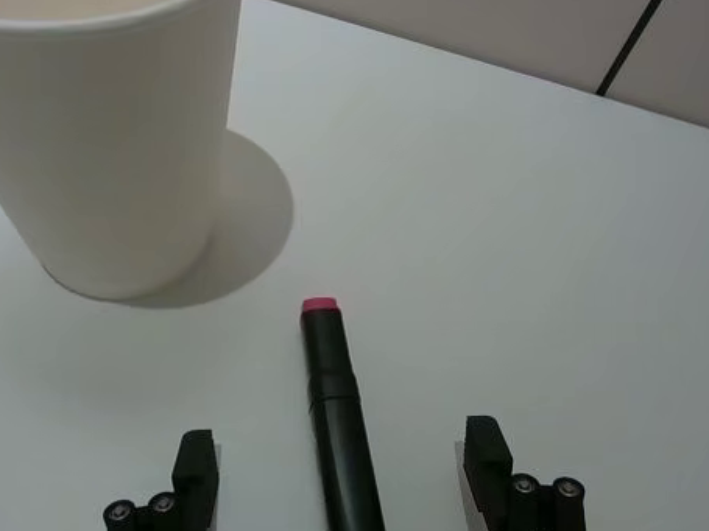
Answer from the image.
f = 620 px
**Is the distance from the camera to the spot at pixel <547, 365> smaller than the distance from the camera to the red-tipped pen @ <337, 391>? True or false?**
false

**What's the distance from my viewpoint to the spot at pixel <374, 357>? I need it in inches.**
The spot at pixel <374, 357> sits about 8.6in away.

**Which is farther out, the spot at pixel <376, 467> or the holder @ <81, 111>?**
The spot at pixel <376, 467>, it's more distant.

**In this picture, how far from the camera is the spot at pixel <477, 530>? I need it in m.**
It's 0.193m away.

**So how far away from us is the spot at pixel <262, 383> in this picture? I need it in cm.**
Close to 20.5cm.

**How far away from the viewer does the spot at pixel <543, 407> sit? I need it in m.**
Roughly 0.218m from the viewpoint.

